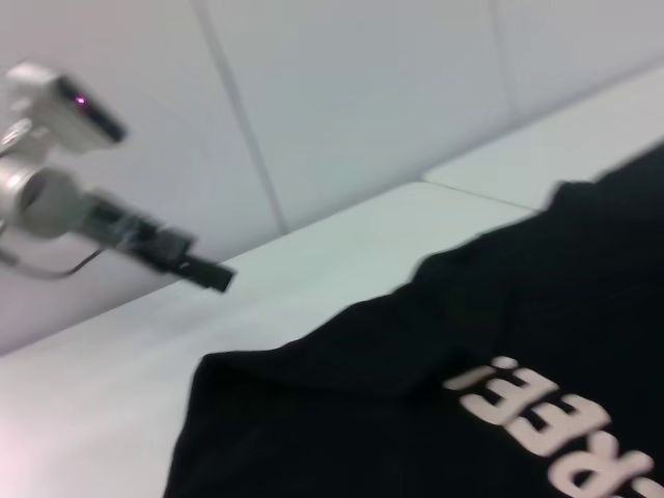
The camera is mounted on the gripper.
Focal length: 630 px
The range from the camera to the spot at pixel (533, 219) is 0.633 metres.
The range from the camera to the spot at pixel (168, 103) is 0.749 metres.
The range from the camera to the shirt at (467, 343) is 0.470 metres.
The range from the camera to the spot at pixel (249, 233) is 0.828 metres.
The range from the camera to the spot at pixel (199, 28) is 0.743 metres.
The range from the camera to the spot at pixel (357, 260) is 0.678 metres.
